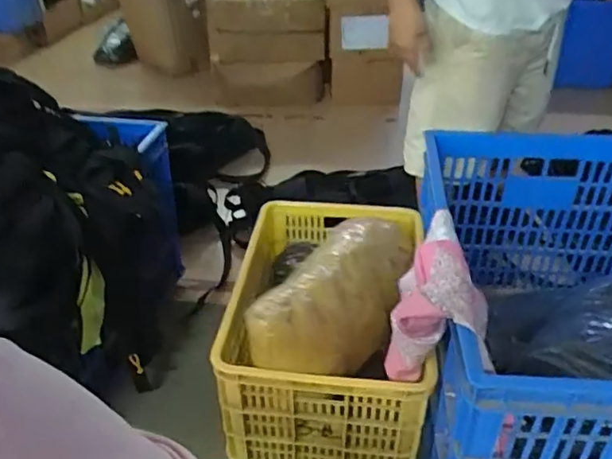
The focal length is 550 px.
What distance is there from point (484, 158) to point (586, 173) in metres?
0.260

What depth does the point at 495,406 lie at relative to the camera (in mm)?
787

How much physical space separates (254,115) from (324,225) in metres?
1.458

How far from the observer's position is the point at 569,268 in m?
1.648

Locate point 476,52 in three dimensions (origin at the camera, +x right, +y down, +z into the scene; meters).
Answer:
(0.412, -0.426, 1.356)

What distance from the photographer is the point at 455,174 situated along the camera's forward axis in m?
1.488

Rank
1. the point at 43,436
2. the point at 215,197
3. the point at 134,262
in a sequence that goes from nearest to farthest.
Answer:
the point at 43,436, the point at 134,262, the point at 215,197

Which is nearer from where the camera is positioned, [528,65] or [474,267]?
[528,65]

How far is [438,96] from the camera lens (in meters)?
1.468

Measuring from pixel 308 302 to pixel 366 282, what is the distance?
20.7 cm

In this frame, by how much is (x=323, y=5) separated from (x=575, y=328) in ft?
6.253

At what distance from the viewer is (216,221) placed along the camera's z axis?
1.918m

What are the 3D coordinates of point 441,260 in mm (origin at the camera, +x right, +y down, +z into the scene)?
(239, 55, 981)

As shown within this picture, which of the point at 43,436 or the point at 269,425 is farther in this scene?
the point at 269,425

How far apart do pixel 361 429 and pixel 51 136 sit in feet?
2.677

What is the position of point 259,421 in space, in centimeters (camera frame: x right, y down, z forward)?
(-9.2, 38.1, 108.8)

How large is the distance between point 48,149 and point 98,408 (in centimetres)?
87.6

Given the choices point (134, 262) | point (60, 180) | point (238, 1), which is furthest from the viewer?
point (238, 1)

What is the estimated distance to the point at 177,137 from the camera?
92.93 inches

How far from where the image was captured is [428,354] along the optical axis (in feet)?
3.289

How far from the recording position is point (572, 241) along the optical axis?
1.593 meters

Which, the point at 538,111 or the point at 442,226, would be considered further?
the point at 538,111

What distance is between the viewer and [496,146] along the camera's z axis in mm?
1420
